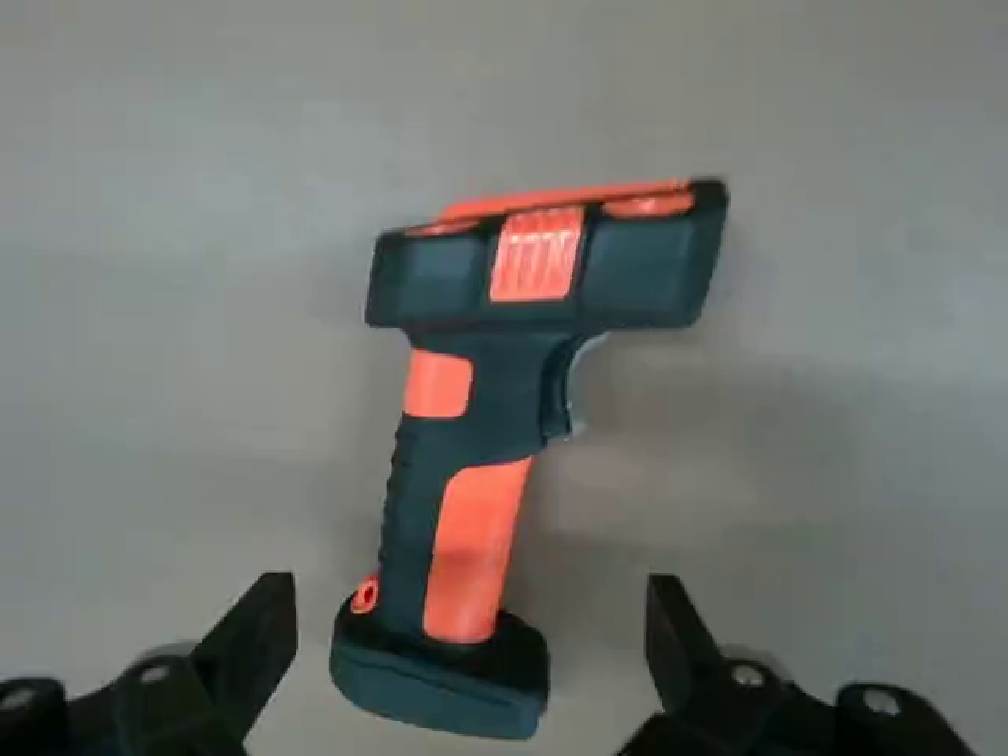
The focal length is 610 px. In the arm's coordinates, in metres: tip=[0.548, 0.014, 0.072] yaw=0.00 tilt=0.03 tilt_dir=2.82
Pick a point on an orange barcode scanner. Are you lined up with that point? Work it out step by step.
Orange barcode scanner: pixel (504, 426)
Spot straight below the gripper: (483, 544)
Error right in the image ≈ 0.006 m
Error up in the image ≈ 0.037 m
Image right, in the arm's axes = (cos(yaw), sin(yaw)) = (cos(0.00), sin(0.00)) = (1.000, 0.000)
Image up, in the arm's axes = (-sin(yaw), cos(yaw)) = (0.000, 1.000)
Move = error right · image right + error up · image up = 0.006 · (1.000, 0.000) + 0.037 · (0.000, 1.000) = (0.006, 0.037) m
New position = tip + move = (0.548, 0.014) + (0.006, 0.037) = (0.554, 0.051) m
Length of the move = √(0.006² + 0.037²) = 0.037 m
Lined up (within 0.02 m)? 0.037 ≥ 0.02, so no
